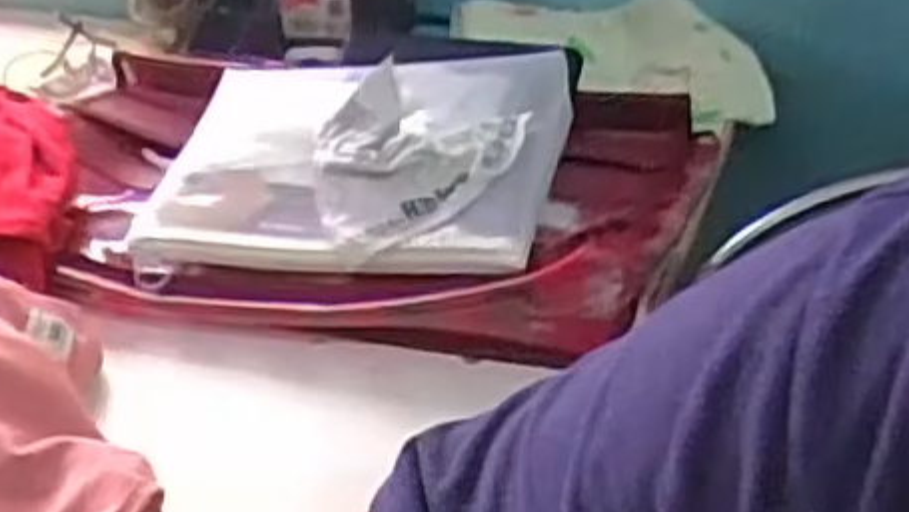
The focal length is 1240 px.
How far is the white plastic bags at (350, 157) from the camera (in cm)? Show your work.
Opposite edges: (163, 174), (557, 171)
Real size ~ 21.8 cm
Size in the image = sqrt((557 - 163)**2 + (174 - 171)**2) = 394 px
Distance = focal length * real size / size in the image = 1240 * 21.8 / 394 = 68.6 cm
